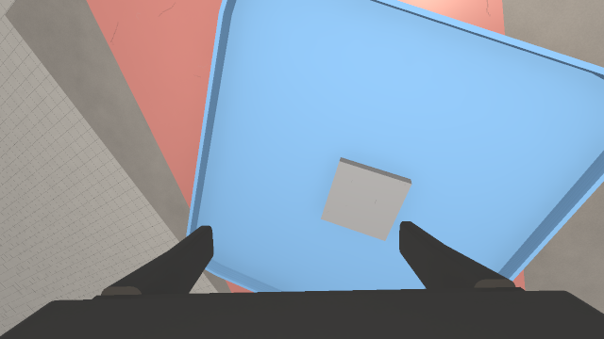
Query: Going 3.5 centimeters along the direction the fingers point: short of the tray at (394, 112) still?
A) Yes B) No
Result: A
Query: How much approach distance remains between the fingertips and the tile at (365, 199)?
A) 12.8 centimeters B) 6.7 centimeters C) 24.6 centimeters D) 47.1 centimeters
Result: B
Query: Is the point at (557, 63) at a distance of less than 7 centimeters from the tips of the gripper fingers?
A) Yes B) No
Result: B
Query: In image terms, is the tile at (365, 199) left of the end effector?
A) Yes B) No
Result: B
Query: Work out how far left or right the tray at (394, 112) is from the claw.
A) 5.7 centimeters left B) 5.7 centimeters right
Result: B
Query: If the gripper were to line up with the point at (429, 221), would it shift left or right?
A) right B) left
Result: A
